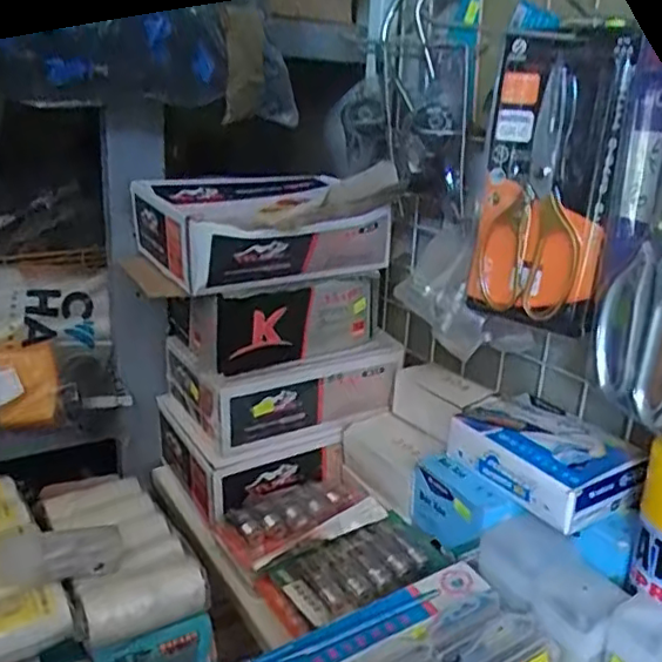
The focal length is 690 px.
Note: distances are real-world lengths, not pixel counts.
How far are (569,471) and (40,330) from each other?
549mm

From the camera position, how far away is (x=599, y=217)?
0.536 meters

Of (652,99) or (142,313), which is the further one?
(142,313)

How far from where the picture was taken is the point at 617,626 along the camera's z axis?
0.481m

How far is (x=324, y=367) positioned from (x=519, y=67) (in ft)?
1.089

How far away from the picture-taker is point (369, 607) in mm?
536

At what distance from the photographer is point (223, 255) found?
2.010ft

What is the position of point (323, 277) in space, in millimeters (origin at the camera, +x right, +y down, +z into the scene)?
(-8, -54, 691)

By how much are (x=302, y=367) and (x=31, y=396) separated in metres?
0.286

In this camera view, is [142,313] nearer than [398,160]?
No

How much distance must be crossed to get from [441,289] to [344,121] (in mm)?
221

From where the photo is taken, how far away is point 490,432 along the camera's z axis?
607 millimetres

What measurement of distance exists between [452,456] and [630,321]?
226mm

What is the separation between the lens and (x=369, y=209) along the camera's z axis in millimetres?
670

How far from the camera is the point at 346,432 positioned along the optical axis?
737mm

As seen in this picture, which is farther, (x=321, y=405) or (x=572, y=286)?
(x=321, y=405)

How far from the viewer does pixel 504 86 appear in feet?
1.913

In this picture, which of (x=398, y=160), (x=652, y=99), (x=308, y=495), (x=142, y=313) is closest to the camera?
(x=652, y=99)

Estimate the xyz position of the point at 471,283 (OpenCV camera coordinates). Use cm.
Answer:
(12.7, -4.3, 62.4)

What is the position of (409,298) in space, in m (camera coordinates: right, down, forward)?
(0.080, -0.033, 0.708)

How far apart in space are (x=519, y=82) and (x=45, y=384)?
0.551 metres

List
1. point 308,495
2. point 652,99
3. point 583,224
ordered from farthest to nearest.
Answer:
1. point 308,495
2. point 583,224
3. point 652,99

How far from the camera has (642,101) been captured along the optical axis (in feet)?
1.543
